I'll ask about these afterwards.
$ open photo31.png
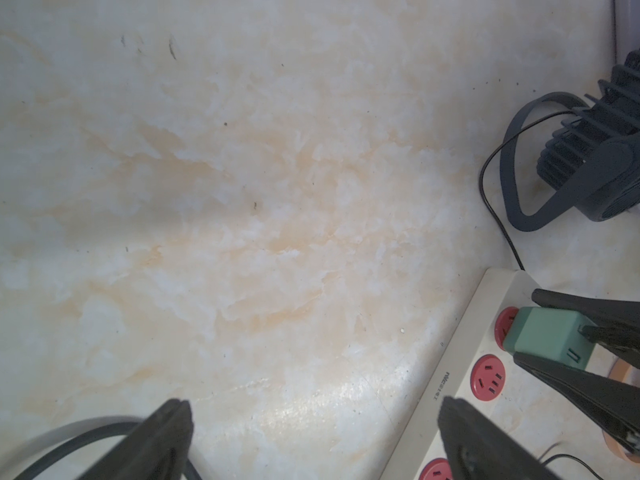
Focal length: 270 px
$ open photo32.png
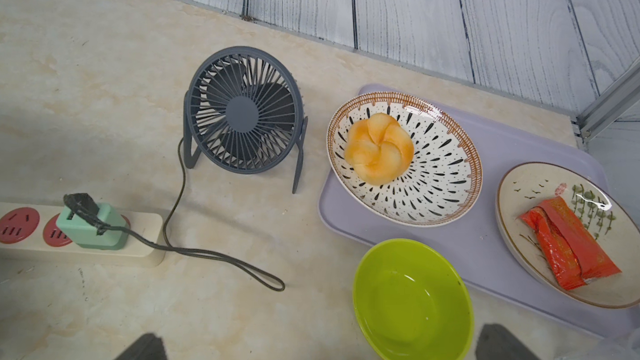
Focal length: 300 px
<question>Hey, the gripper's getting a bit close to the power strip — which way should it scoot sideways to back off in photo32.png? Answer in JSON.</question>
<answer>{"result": "right"}</answer>
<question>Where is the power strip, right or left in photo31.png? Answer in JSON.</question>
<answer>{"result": "right"}</answer>
